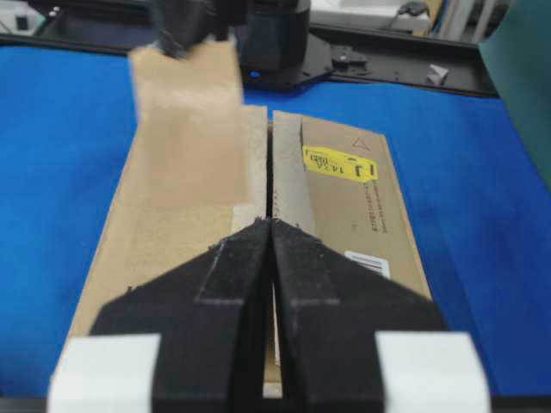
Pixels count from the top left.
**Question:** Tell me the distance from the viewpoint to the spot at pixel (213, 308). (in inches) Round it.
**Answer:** 4 in

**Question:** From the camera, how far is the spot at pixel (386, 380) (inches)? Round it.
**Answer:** 3 in

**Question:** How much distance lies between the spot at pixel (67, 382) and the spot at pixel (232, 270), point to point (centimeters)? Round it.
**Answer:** 4 cm

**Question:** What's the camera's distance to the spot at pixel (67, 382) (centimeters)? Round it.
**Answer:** 8 cm

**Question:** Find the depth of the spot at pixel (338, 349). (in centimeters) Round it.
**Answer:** 8 cm

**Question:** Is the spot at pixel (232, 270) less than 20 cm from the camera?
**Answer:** yes

